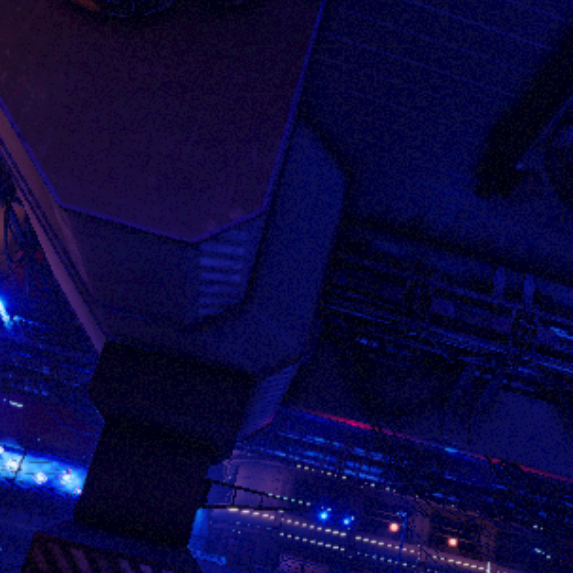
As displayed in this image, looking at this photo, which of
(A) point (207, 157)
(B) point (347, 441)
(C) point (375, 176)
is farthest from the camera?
(B) point (347, 441)

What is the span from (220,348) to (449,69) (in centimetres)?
642

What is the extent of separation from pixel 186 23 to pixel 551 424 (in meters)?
13.7

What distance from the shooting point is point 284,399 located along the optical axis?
51.6 ft

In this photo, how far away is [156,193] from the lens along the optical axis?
8163 millimetres

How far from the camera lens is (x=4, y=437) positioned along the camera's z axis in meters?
45.7

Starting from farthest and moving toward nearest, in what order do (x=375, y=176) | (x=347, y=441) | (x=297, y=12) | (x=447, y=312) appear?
(x=347, y=441) > (x=375, y=176) > (x=447, y=312) > (x=297, y=12)

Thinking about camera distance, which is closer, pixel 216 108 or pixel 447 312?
pixel 216 108

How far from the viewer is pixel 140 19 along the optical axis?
944 cm

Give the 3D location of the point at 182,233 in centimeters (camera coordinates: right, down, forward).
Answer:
(-131, -61, 796)

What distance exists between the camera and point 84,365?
30258 millimetres

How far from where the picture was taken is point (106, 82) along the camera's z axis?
884 cm

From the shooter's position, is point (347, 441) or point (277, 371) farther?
point (347, 441)

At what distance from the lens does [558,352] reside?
1359 centimetres

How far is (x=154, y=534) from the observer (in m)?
10.7

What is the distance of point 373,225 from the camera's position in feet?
51.6

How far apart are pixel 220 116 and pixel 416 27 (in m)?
4.15

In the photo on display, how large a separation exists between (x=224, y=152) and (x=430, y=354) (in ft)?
31.6

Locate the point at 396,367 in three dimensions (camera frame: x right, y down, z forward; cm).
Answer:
(307, 234, 1661)

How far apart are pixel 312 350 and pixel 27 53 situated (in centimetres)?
946

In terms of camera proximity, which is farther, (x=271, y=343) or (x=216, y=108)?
(x=271, y=343)

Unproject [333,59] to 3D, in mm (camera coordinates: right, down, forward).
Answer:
(889, -4024, 11794)

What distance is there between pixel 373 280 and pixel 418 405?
3919 millimetres
